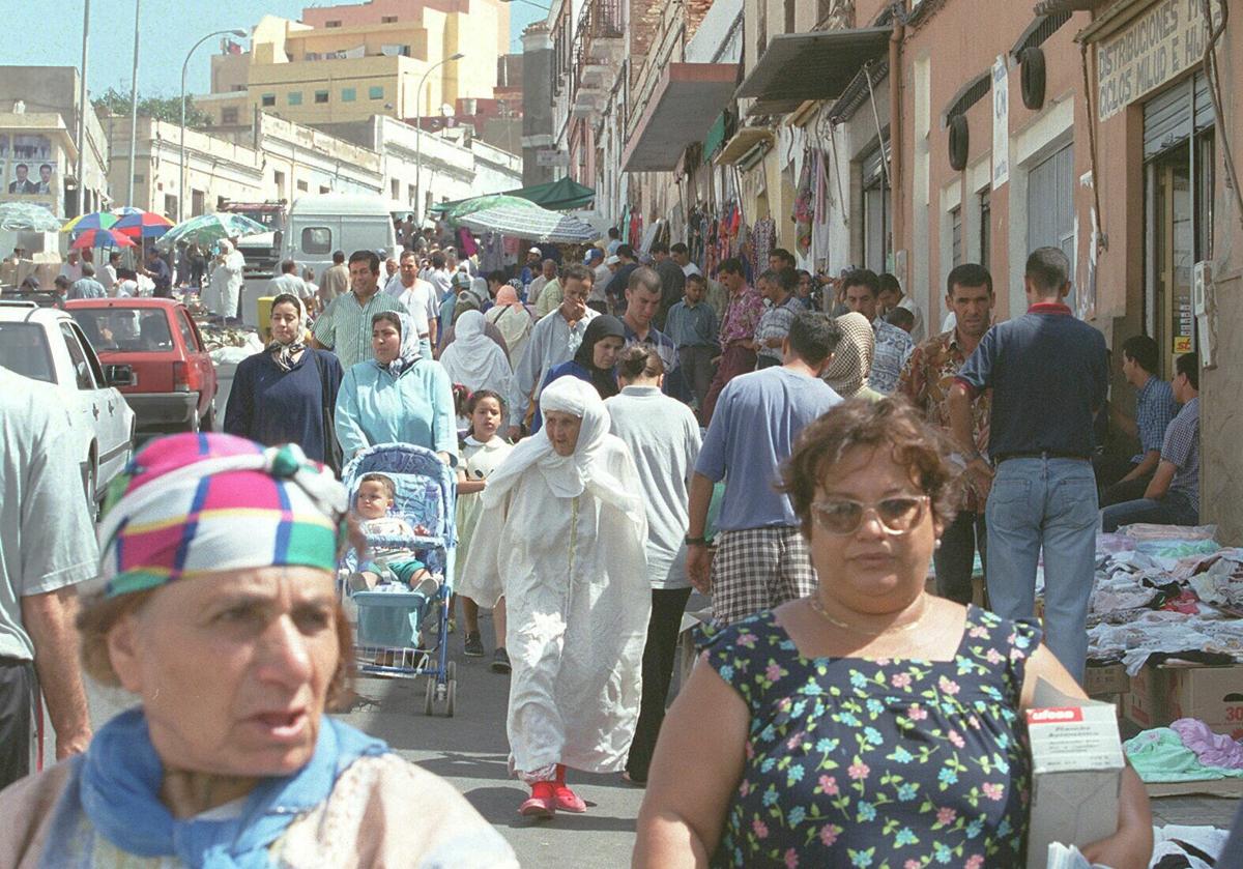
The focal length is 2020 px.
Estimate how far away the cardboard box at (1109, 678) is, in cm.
838.3
